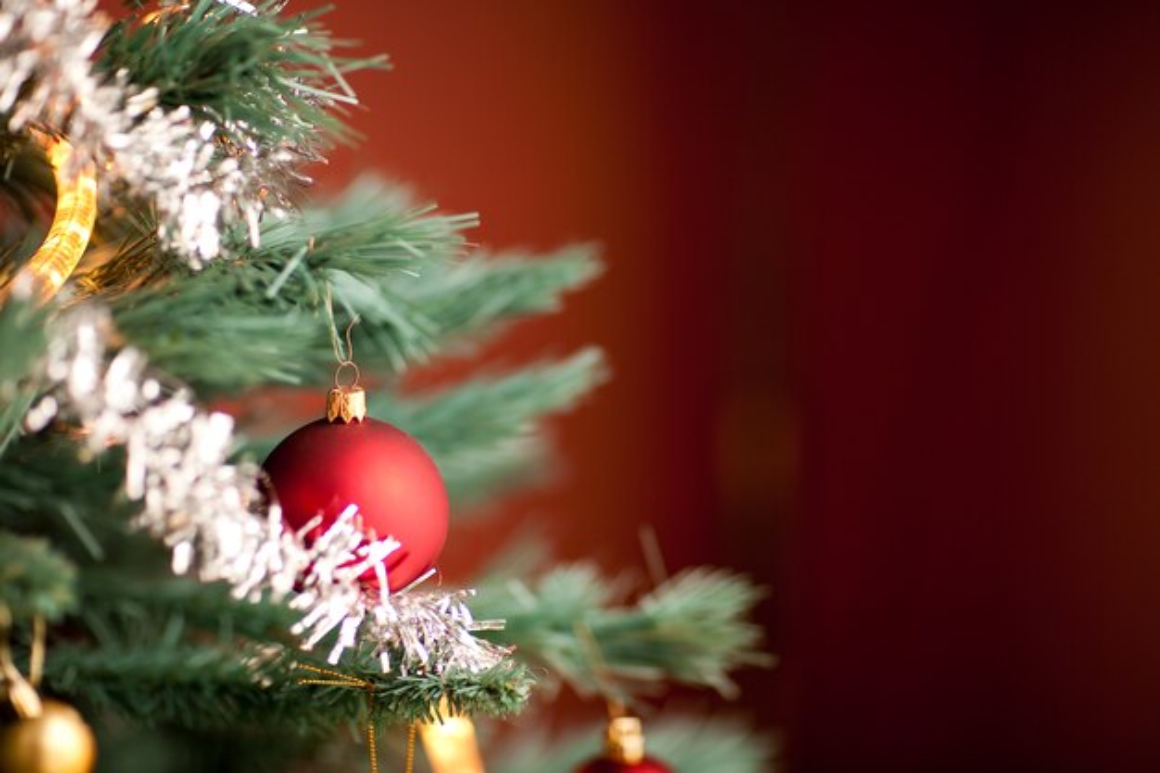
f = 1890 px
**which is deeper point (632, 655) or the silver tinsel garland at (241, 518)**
Farther: point (632, 655)

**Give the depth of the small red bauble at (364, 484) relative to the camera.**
That's 60.2cm.

